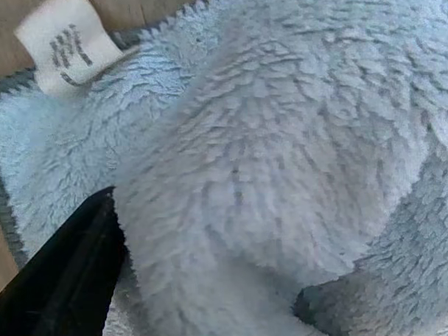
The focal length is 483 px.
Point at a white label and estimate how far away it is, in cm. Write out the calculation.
Location: (67, 39)
Edges: (36, 69), (98, 16)
Apparent size = √((98 − 36)² + (69 − 16)²) = 82 px
Actual size ≈ 2.0 cm
Depth = focal length × actual size / apparent size = 483 × 2.0 / 82 = 11.8 cm
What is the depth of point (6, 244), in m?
0.14
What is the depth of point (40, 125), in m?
0.12
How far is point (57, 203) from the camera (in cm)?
12.4
